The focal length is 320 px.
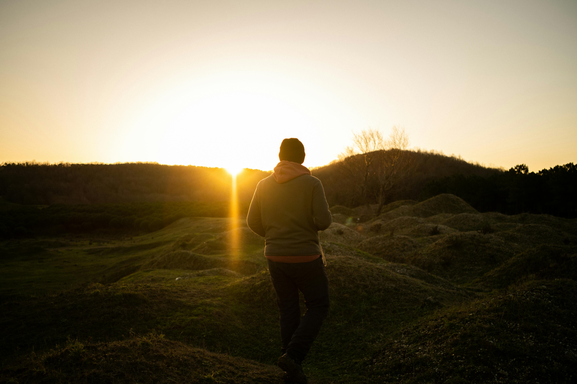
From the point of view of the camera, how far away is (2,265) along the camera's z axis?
1802 cm

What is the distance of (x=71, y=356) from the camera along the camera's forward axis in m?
2.81

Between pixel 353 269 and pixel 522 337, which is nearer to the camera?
pixel 522 337

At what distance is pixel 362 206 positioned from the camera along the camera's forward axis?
38.1 m

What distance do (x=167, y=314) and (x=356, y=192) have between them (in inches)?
1604

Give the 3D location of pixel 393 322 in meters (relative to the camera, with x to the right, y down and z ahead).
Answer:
(1.80, 2.24, 5.48)

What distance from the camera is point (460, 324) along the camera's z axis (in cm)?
404

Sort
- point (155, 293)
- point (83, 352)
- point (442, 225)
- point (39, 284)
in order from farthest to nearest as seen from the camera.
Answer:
point (442, 225) → point (39, 284) → point (155, 293) → point (83, 352)

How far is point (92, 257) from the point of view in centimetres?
2170

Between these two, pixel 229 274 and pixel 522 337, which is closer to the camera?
pixel 522 337

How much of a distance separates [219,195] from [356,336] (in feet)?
238

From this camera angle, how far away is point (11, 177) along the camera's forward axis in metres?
54.9

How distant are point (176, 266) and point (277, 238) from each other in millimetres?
11305

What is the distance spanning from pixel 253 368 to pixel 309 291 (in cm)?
115

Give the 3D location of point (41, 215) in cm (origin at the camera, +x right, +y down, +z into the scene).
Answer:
(-2945, 282, 3816)

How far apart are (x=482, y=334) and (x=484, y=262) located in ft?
29.0

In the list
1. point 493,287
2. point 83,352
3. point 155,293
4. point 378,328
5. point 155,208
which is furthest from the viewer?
point 155,208

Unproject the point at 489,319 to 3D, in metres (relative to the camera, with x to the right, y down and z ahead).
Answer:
(2.50, 1.60, 3.99)

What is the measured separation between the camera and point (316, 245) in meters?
2.95

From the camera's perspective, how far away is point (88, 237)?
118ft

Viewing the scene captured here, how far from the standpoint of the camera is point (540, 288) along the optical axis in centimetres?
476

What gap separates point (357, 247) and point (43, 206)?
4971 cm

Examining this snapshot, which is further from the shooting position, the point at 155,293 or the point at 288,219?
the point at 155,293
